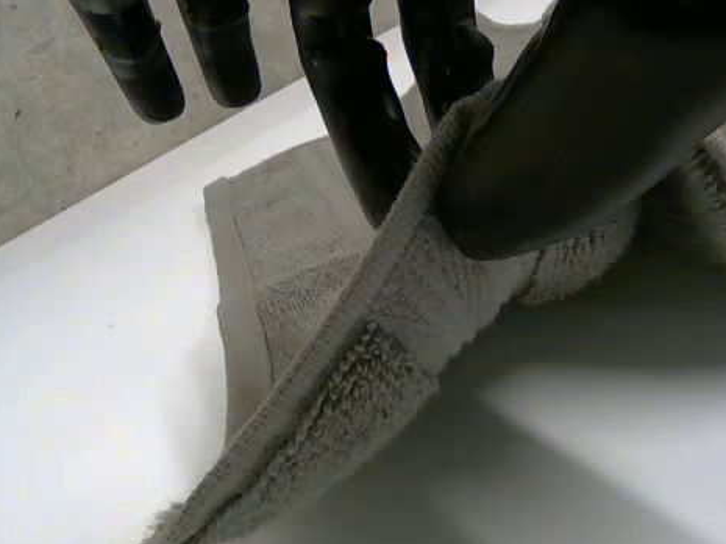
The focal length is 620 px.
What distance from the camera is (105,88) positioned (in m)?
0.660

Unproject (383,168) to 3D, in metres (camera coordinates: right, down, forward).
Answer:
(0.005, -0.024, 0.144)

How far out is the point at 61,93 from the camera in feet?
2.107

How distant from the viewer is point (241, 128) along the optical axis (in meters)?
0.677

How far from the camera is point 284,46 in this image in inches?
28.99

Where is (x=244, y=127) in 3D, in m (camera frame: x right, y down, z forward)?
(-0.126, -0.155, 0.673)

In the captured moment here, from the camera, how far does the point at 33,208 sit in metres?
0.655

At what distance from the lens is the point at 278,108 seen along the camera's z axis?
0.688 meters

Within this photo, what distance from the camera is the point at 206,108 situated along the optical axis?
712mm

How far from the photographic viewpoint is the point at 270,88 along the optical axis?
2.435ft

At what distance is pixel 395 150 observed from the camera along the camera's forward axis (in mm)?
144

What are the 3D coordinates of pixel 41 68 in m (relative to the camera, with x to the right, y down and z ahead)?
(-0.313, -0.200, 0.629)
